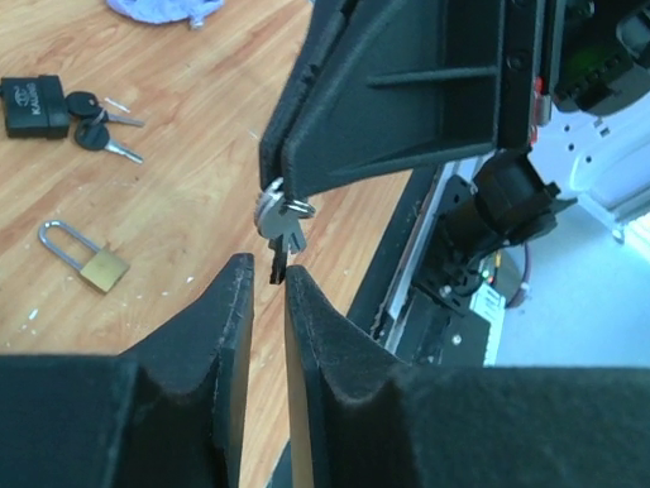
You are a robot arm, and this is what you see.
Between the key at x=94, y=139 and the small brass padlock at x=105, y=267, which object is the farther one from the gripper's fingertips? the key
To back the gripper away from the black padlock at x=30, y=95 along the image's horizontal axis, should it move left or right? right
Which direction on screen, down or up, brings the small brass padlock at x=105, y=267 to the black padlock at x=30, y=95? up
